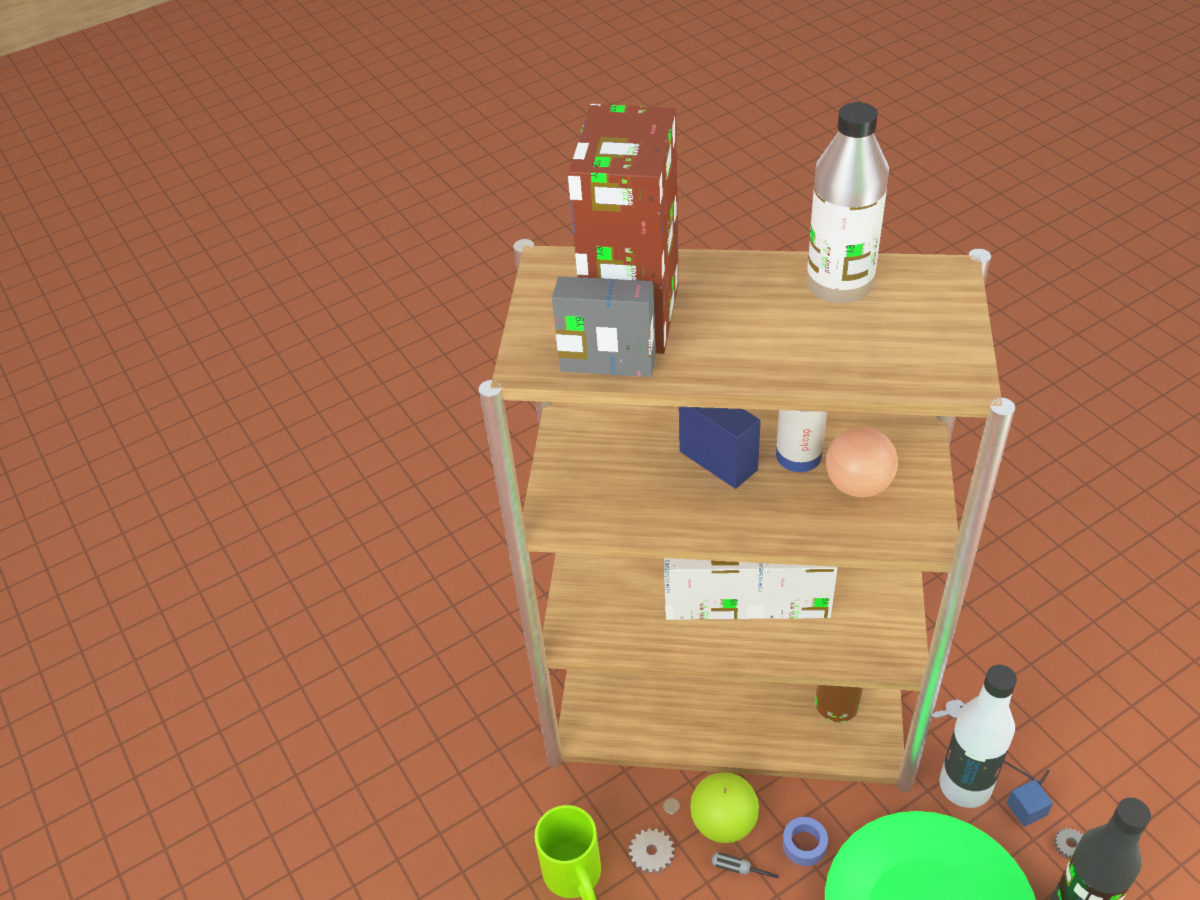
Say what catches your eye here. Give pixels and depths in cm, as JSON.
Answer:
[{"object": "box", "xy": [605, 326], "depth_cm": 99.0}, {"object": "block", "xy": [1029, 803], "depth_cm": 138.9}]

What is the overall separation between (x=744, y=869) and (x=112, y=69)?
2.171m

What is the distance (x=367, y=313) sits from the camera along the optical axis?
2.069 m

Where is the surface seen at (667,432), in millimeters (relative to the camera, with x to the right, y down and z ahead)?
(69, -18, 1264)

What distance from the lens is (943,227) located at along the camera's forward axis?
2132mm

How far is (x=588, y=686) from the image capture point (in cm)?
154.6

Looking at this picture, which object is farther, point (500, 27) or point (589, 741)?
point (500, 27)

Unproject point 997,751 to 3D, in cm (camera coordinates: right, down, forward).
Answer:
(42.5, 32.3, 132.9)

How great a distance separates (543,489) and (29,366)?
47.41 inches

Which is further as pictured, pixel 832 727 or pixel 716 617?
pixel 832 727

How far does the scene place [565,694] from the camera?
1.540 metres

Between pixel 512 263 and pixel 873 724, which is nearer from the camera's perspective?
pixel 873 724

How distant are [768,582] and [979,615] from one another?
436 mm

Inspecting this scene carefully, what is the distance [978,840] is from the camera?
54.20 inches

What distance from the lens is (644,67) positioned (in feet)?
8.316

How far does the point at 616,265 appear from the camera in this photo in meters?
0.980

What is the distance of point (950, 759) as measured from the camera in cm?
138.9

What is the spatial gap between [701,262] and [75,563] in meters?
1.088
